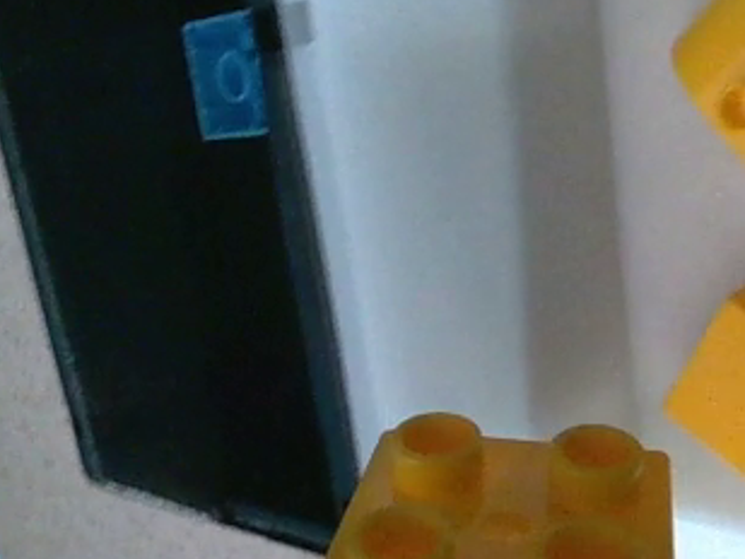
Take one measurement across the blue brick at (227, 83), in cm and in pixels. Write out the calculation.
Actual size ≈ 3.2 cm
Opposite edges: (215, 15), (238, 138)
Apparent size = √((238 − 215)² + (138 − 15)²) = 125 px
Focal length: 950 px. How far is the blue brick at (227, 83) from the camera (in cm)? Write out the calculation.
Depth = focal length × actual size / apparent size = 950 × 3.2 / 125 = 24.3 cm
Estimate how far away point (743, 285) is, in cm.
19.7
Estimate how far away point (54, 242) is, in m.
0.240
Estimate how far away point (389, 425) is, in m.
0.168
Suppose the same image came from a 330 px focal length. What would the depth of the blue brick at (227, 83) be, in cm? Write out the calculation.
Depth = focal length × actual size / apparent size = 330 × 3.2 / 125 = 8.4 cm
